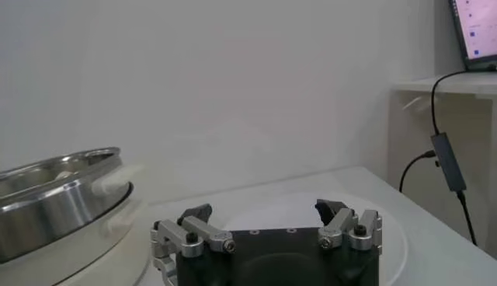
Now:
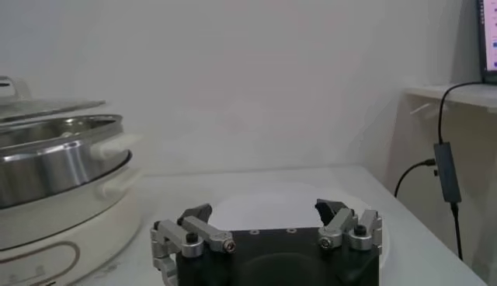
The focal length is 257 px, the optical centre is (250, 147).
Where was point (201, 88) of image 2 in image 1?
[194, 111]
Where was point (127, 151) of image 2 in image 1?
[128, 184]
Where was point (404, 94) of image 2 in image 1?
[394, 91]
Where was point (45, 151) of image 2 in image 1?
[45, 195]
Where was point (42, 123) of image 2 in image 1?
[38, 165]
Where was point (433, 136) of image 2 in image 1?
[429, 128]
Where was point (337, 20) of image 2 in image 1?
[318, 28]
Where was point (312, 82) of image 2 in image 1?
[303, 91]
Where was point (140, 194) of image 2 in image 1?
[145, 225]
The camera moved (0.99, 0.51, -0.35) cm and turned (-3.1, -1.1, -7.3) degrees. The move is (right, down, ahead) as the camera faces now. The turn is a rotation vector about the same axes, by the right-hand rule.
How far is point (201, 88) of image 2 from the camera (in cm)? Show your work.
In image 1: (194, 111)
Lens distortion: small
With the camera's turn undone = (194, 111) rotated by (3.1, 1.1, 7.3) degrees = (205, 90)
Shift in x = 205 - 201 = 4 px, too small to triangulate
Depth: about 71.3 cm
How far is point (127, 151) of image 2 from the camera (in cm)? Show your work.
In image 1: (128, 184)
Lens distortion: small
With the camera's turn undone = (128, 184) rotated by (3.1, 1.1, 7.3) degrees = (132, 154)
Shift in x = 132 - 127 = 5 px, too small to triangulate
Depth: about 47.5 cm
